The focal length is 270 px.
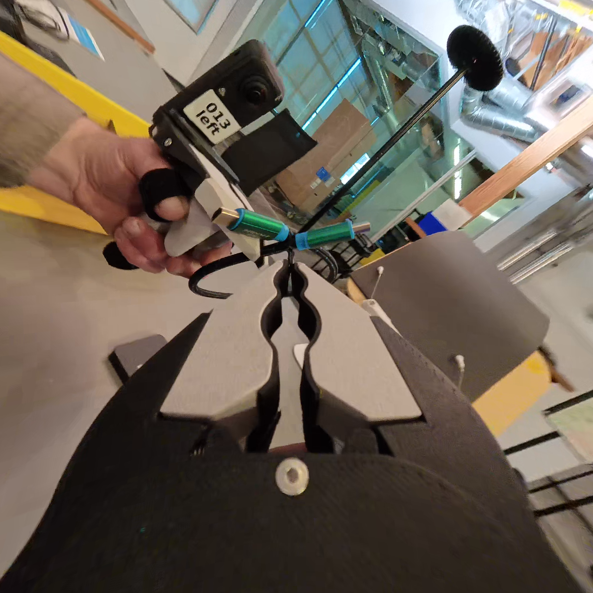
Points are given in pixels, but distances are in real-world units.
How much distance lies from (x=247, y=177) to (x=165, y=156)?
1168 millimetres

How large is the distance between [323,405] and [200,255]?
0.550 ft

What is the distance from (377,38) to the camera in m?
4.270

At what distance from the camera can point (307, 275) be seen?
118 mm

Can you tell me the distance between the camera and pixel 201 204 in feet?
0.531

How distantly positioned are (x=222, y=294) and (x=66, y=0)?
141.8 cm

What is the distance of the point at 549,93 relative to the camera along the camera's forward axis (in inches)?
93.17

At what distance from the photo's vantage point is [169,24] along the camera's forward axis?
3709mm

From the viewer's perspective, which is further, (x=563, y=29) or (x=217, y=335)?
(x=563, y=29)

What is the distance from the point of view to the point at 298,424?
0.418 meters

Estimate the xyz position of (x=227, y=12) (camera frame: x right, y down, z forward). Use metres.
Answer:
(-1.032, -4.238, 3.918)

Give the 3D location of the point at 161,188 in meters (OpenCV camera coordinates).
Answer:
(-0.085, -0.068, 0.168)

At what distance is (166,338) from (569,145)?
322.6 centimetres

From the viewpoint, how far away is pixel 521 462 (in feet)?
12.216

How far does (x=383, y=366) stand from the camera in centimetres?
7.7

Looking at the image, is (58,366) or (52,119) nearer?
(52,119)

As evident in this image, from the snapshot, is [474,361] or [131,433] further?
[474,361]

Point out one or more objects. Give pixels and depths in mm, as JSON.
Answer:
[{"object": "flat black box", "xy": [135, 355], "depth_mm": 284}]
